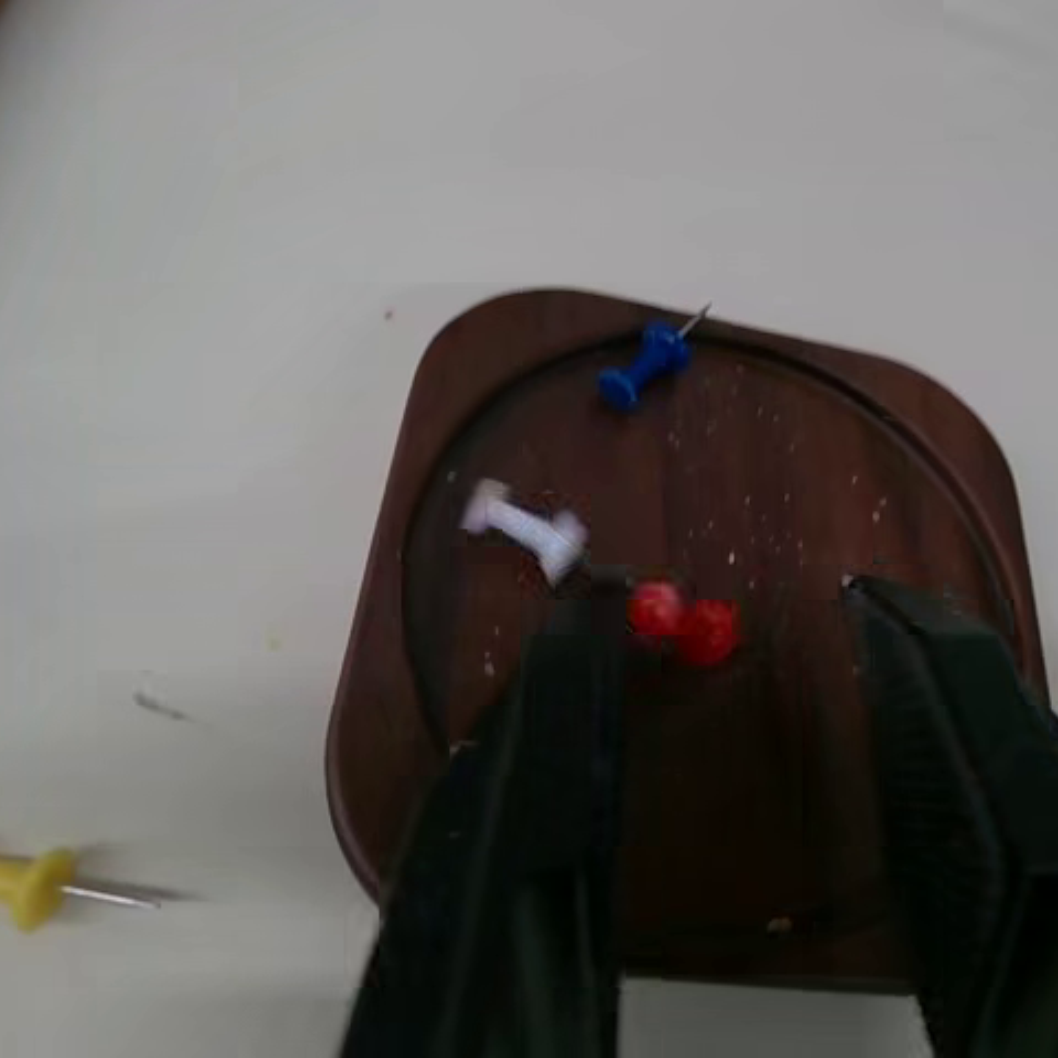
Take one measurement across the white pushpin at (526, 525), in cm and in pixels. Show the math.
Actual size ≈ 1.7 cm
Endpoints: (474, 492), (579, 560)
Apparent size = √((579 - 474)² + (560 - 492)²) = 125 px
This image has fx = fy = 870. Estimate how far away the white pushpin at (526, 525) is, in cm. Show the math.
Distance from the camera = focal length · actual size / apparent size = 870 · 1.7 / 125 = 11.8 cm
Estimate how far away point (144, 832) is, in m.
0.10
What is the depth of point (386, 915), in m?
0.06
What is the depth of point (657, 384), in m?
0.14
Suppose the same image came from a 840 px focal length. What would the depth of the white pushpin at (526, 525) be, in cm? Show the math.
Distance from the camera = focal length · actual size / apparent size = 840 · 1.7 / 125 = 11.4 cm
